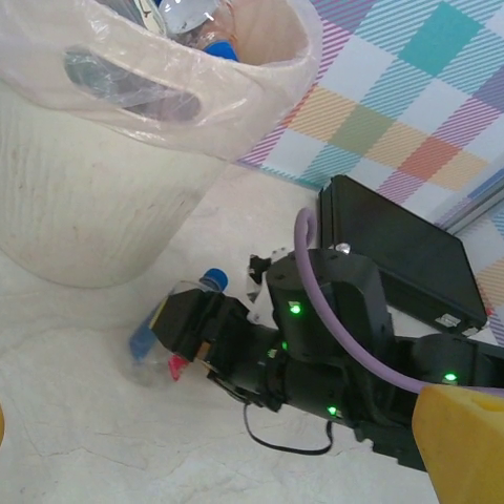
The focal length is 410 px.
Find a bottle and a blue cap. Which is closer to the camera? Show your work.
Bottle: pixel (154, 366), depth ≈ 43.7 cm
Blue cap: pixel (223, 46), depth ≈ 32.7 cm
Depths: 32.7 < 43.7
Closer to the camera: blue cap
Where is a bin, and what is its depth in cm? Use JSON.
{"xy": [91, 183], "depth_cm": 31.4}
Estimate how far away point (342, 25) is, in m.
0.589
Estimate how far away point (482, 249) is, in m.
0.904
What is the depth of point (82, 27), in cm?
21.8
